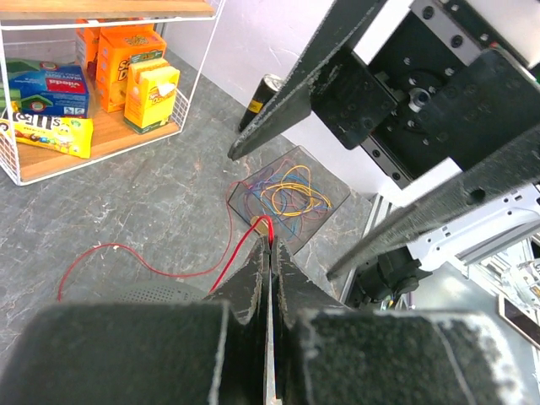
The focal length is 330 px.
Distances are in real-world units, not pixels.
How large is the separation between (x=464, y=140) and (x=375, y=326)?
0.553 feet

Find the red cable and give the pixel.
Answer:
(240, 243)

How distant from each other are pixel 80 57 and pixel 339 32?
0.576m

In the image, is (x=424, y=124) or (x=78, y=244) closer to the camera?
(x=424, y=124)

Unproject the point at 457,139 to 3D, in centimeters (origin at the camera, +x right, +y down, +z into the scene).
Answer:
(9.5, -3.3, 17.1)

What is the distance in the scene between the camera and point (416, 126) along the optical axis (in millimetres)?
195

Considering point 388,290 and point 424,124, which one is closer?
point 424,124

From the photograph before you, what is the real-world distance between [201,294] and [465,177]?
35.9 centimetres

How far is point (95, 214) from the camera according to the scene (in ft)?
1.632

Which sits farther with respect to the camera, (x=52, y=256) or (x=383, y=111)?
(x=52, y=256)

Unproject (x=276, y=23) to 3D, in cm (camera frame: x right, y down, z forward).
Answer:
(0.2, -40.8, 74.4)

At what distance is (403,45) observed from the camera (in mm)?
179

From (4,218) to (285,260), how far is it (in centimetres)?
48.6

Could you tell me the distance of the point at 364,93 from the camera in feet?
0.645

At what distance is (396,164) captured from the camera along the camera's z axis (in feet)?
0.693

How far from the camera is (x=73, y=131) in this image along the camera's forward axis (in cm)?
51.8

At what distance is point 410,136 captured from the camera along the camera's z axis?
203 mm

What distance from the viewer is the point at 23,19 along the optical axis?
1.076 ft
